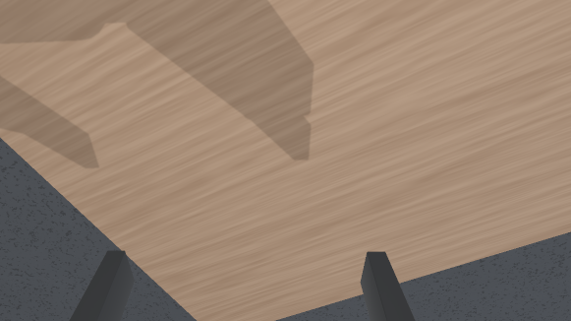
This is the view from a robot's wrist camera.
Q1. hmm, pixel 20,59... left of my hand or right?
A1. Left

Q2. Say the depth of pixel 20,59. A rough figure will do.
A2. 117mm

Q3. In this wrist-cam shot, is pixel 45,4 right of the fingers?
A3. No

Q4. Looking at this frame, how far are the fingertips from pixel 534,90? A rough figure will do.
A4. 116mm

